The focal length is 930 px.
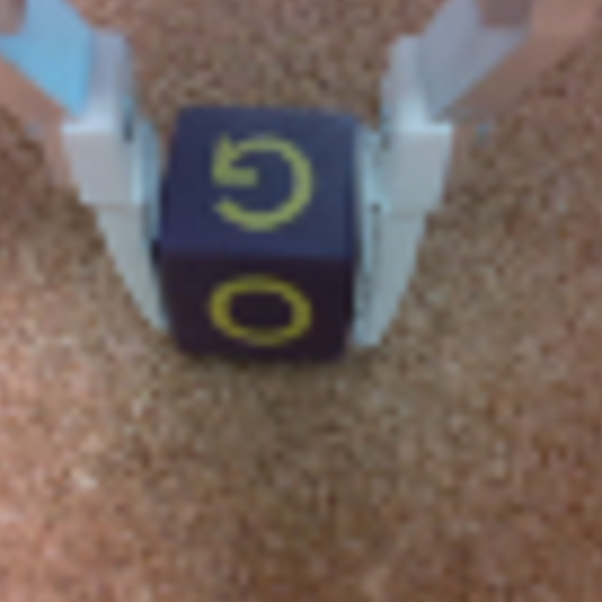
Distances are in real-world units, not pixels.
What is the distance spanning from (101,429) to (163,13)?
0.389ft

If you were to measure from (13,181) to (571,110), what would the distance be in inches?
5.36

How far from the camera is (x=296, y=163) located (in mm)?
176

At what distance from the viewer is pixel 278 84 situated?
0.770 feet

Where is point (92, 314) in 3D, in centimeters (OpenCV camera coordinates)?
(-4.6, 0.3, 20.3)

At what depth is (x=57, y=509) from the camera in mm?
182

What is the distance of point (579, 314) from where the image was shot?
0.662 feet

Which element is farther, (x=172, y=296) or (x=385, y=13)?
(x=385, y=13)

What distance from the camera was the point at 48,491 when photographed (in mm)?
184

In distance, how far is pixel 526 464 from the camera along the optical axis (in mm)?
185

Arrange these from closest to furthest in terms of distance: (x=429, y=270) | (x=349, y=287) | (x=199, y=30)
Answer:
(x=349, y=287) → (x=429, y=270) → (x=199, y=30)

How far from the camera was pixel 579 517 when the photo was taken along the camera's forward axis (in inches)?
7.09

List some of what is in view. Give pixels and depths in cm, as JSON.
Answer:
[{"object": "purple block", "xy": [270, 243], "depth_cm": 16.7}]

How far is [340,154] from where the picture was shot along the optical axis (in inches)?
6.99

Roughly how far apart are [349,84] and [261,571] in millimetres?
122

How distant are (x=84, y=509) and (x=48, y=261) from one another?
59 millimetres

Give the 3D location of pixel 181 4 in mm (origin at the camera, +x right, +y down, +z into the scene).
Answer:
(-32, -80, 249)

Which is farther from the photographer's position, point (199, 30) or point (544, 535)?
point (199, 30)
